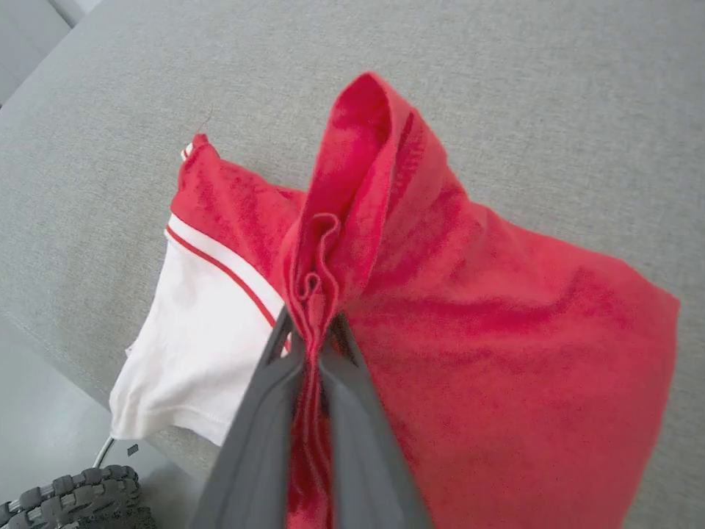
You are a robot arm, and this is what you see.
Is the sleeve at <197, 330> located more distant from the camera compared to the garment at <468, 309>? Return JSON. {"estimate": true}
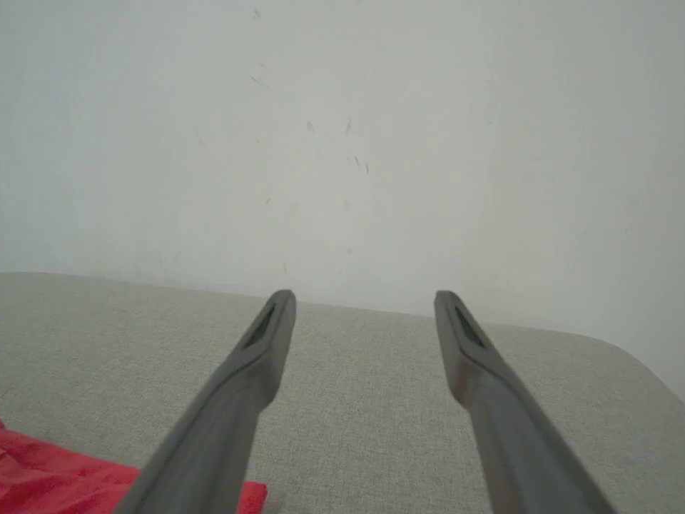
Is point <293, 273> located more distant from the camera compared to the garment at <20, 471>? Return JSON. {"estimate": true}
